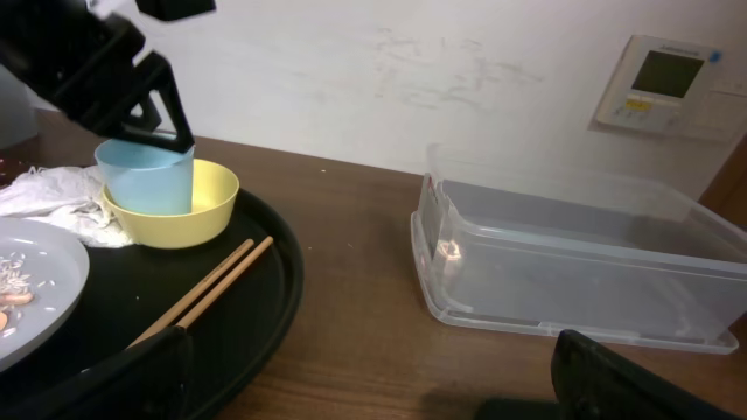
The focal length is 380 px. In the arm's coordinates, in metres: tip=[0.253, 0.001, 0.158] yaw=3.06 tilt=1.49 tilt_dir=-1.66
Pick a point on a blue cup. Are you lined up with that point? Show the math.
Blue cup: at (146, 170)
Spot straight below the gripper: below the picture
Offset right in the picture ≈ -0.174 m
Offset up in the picture ≈ 0.217 m
Picture right, in the arm's axes = (cos(yaw), sin(yaw)) = (cos(3.06), sin(3.06)) = (-0.997, 0.082)
Picture up, in the arm's axes = (-sin(yaw), cos(yaw)) = (-0.082, -0.997)
Move = offset right × picture right + offset up × picture up = -0.174 × (-0.997, 0.082) + 0.217 × (-0.082, -0.997) = (0.156, -0.231) m
Target = tip + move = (0.253, 0.001) + (0.156, -0.231) = (0.409, -0.230) m
Distance to move = √(0.156² + (-0.231)²) = 0.279 m
Lined up (within 0.02 m)? 0.279 ≥ 0.02, so no
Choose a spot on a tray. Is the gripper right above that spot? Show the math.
Tray: at (141, 278)
Spot straight below the gripper: below the picture
Offset right in the picture ≈ -0.173 m
Offset up in the picture ≈ 0.186 m
Picture right, in the arm's axes = (cos(yaw), sin(yaw)) = (cos(3.06), sin(3.06)) = (-0.997, 0.082)
Picture up, in the arm's axes = (-sin(yaw), cos(yaw)) = (-0.082, -0.997)
Move = offset right × picture right + offset up × picture up = -0.173 × (-0.997, 0.082) + 0.186 × (-0.082, -0.997) = (0.157, -0.200) m
Target = tip + move = (0.253, 0.001) + (0.157, -0.200) = (0.410, -0.199) m
Distance to move = √(0.157² + (-0.200)²) = 0.254 m
Lined up (within 0.02 m)? 0.254 ≥ 0.02, so no
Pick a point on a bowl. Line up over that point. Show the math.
Bowl: at (182, 231)
Spot straight below the gripper: below the picture
Offset right in the picture ≈ -0.152 m
Offset up in the picture ≈ 0.222 m
Picture right, in the arm's axes = (cos(yaw), sin(yaw)) = (cos(3.06), sin(3.06)) = (-0.997, 0.082)
Picture up, in the arm's axes = (-sin(yaw), cos(yaw)) = (-0.082, -0.997)
Move = offset right × picture right + offset up × picture up = -0.152 × (-0.997, 0.082) + 0.222 × (-0.082, -0.997) = (0.133, -0.234) m
Target = tip + move = (0.253, 0.001) + (0.133, -0.234) = (0.386, -0.233) m
Distance to move = √(0.133² + (-0.234)²) = 0.269 m
Lined up already (within 0.02 m)? 0.269 ≥ 0.02, so no
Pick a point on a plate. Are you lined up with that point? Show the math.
Plate: at (40, 245)
Spot straight below the gripper: below the picture
Offset right in the picture ≈ -0.262 m
Offset up in the picture ≈ 0.195 m
Picture right, in the arm's axes = (cos(yaw), sin(yaw)) = (cos(3.06), sin(3.06)) = (-0.997, 0.082)
Picture up, in the arm's axes = (-sin(yaw), cos(yaw)) = (-0.082, -0.997)
Move = offset right × picture right + offset up × picture up = -0.262 × (-0.997, 0.082) + 0.195 × (-0.082, -0.997) = (0.245, -0.216) m
Target = tip + move = (0.253, 0.001) + (0.245, -0.216) = (0.498, -0.215) m
Distance to move = √(0.245² + (-0.216)²) = 0.327 m
Lined up (within 0.02 m)? 0.327 ≥ 0.02, so no
